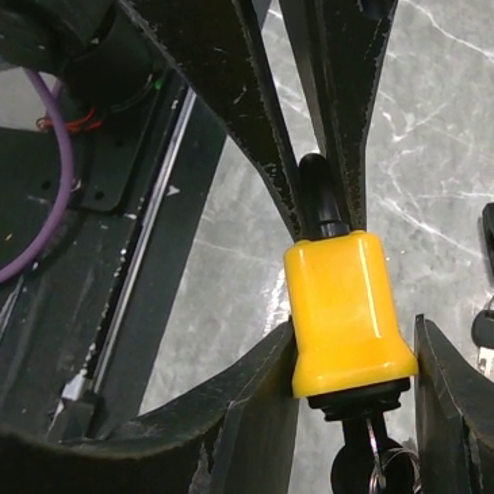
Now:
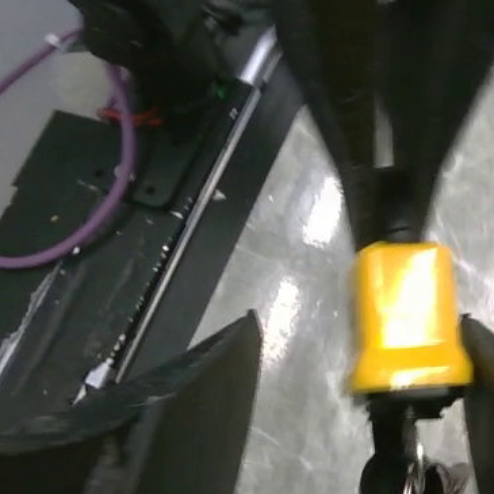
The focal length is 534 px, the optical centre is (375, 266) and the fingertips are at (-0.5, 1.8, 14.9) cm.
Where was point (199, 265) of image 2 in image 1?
[162, 264]
